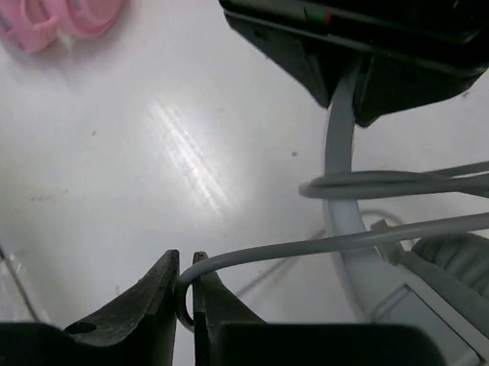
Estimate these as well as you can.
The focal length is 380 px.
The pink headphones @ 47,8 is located 12.5 in from the end effector's fingertips.
